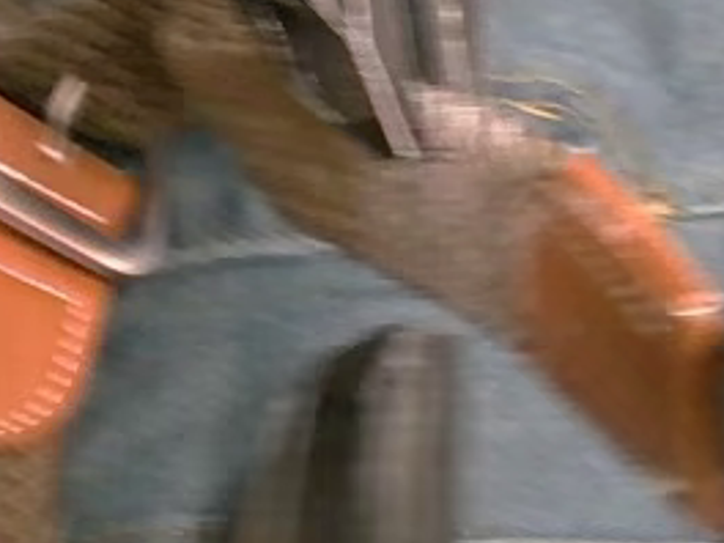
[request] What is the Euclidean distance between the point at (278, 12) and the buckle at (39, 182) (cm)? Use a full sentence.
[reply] The point at (278, 12) and the buckle at (39, 182) are 8.1 centimetres apart.
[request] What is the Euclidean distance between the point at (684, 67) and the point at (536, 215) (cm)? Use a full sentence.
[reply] The point at (684, 67) and the point at (536, 215) are 18.7 centimetres apart.
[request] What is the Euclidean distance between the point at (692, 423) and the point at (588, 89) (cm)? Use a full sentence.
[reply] The point at (692, 423) and the point at (588, 89) are 18.5 centimetres apart.
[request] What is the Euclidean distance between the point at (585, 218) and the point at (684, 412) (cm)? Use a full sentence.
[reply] The point at (585, 218) and the point at (684, 412) are 2.3 centimetres apart.
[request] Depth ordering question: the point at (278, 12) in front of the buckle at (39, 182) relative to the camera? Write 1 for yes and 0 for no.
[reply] 1
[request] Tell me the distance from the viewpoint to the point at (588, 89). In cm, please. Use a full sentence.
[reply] The image puts the point at (588, 89) at a depth of 26.4 centimetres.
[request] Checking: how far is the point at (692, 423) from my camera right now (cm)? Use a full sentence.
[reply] The point at (692, 423) lies at roughly 9.1 centimetres from the camera.
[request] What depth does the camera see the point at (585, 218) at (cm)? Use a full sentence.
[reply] The distance between the lens and the point at (585, 218) is 10.6 centimetres.
